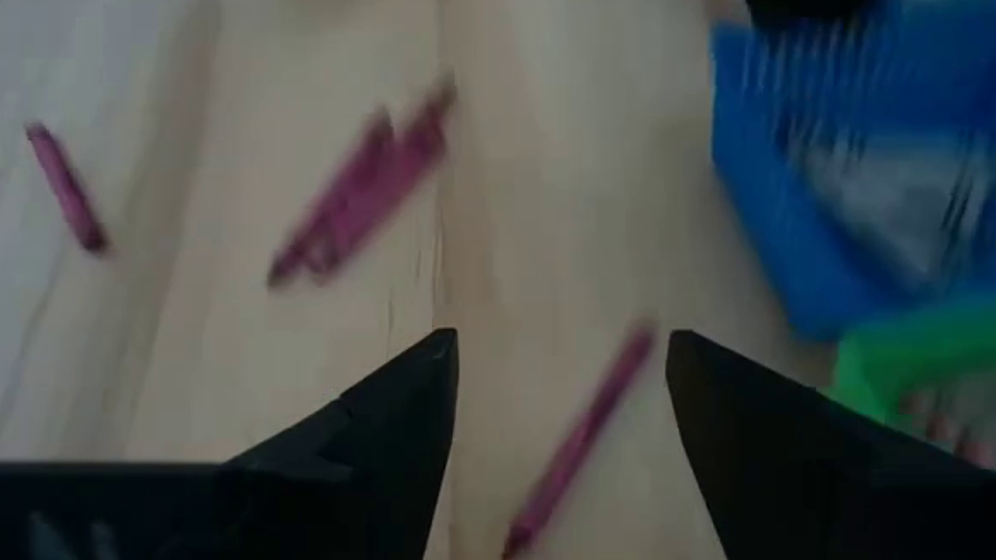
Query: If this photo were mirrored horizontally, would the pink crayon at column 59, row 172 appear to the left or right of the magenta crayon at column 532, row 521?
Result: right
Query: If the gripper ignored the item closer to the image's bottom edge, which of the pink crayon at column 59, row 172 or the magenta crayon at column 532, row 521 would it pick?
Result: the pink crayon
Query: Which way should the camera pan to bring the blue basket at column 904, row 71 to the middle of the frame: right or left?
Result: right
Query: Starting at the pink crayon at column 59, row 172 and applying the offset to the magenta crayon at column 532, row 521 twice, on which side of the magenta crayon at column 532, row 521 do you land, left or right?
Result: right
